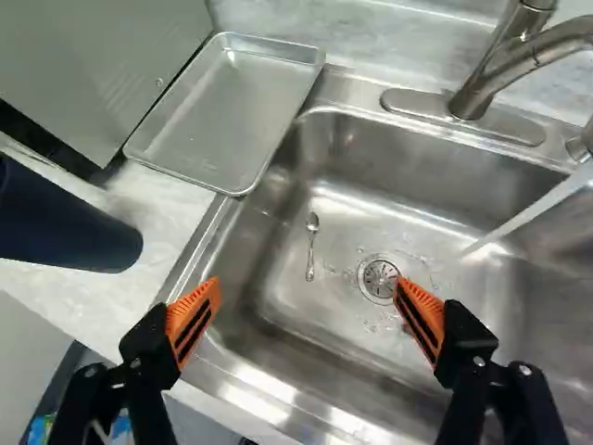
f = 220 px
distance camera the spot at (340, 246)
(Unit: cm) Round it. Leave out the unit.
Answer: 52
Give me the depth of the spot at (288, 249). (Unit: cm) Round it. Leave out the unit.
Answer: 51
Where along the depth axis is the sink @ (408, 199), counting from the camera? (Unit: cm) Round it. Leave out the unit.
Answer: 49
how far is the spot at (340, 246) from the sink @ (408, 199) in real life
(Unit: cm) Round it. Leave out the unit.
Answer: 18
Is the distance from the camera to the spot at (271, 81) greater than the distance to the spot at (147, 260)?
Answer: Yes.
